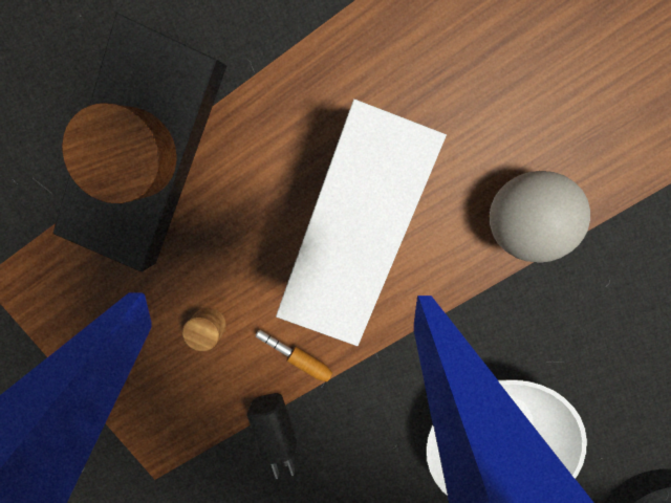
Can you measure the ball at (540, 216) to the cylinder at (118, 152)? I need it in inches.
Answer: 9.6 in
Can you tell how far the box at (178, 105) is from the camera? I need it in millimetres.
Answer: 268 mm
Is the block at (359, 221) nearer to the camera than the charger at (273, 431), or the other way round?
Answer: the block
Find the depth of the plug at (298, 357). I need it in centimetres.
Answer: 31.9 cm
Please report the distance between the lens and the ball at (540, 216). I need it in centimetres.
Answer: 24.4 cm
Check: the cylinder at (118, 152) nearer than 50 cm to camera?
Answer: yes
